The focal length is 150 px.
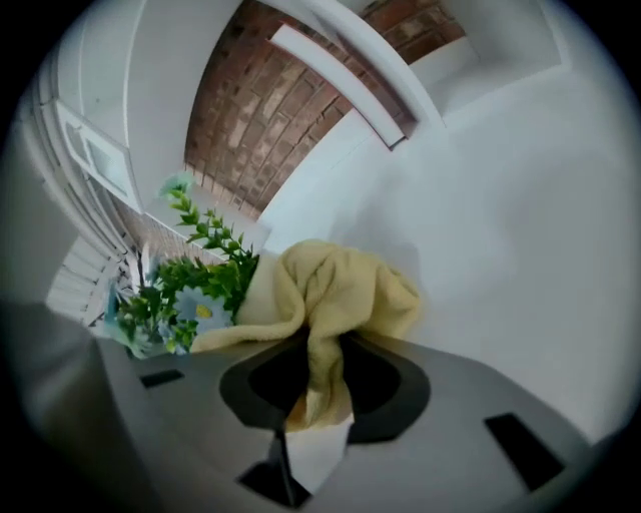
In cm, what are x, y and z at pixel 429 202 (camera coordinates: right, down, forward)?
(10.1, -5.1, 12.5)

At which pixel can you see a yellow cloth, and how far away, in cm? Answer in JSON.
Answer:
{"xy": [335, 286], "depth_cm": 10.5}

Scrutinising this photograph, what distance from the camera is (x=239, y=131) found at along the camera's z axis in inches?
16.16

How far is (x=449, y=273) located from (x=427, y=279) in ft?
0.057

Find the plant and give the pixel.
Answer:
[175, 291]

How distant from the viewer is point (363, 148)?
0.298m

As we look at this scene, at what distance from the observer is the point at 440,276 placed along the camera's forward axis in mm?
96

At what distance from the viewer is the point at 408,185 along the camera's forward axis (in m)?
0.155

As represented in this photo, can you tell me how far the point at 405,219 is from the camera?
142mm

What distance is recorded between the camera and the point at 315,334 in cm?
9.4

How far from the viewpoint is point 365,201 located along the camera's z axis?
0.675 ft

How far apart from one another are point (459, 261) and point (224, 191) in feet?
2.897

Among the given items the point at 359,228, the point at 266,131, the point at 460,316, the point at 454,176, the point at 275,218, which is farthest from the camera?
the point at 275,218

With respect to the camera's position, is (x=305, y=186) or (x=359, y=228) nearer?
(x=359, y=228)

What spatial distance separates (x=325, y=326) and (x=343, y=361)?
31mm

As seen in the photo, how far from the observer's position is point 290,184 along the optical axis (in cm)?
50.0

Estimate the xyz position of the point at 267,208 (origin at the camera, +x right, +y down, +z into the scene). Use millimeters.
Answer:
(-244, -201, 612)

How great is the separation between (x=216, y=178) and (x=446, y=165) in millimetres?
839

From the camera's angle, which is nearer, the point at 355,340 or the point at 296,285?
the point at 355,340
